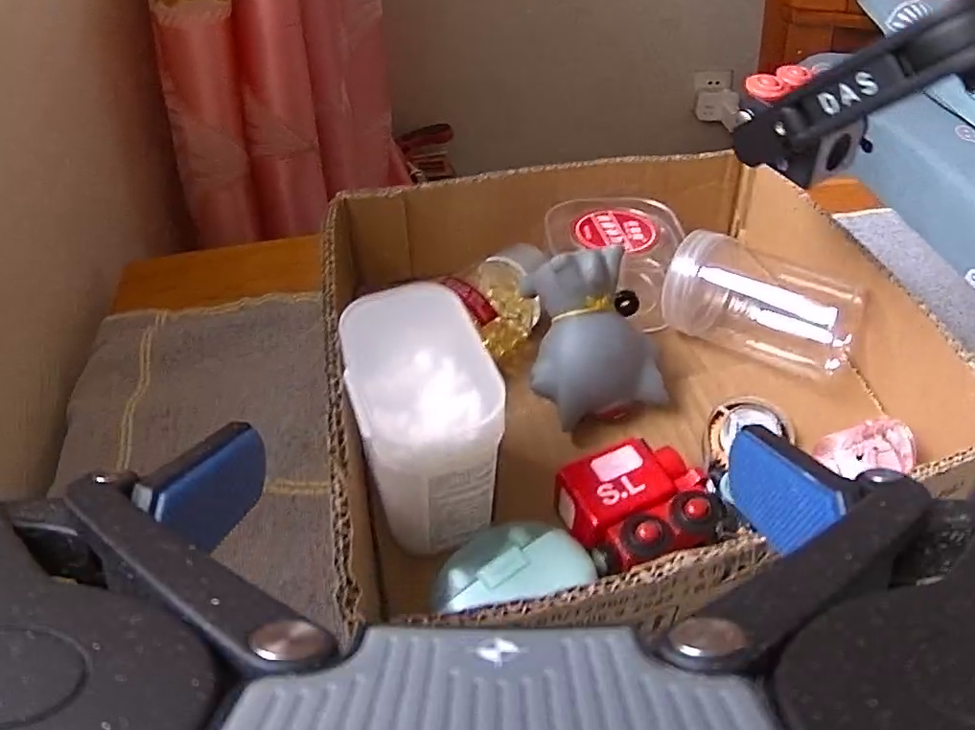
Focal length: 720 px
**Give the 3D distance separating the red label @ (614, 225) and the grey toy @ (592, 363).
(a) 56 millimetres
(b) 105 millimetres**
(b) 105 millimetres

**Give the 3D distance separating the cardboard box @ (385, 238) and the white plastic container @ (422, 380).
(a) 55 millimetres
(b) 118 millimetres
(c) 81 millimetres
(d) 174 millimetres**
(d) 174 millimetres

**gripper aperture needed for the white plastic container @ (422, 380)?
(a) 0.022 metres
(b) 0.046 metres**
(b) 0.046 metres

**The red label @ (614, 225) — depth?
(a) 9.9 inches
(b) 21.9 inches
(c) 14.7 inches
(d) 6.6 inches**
(c) 14.7 inches

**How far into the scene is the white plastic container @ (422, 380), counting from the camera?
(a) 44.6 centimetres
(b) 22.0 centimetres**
(b) 22.0 centimetres

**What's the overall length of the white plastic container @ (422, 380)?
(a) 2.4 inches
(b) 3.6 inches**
(b) 3.6 inches

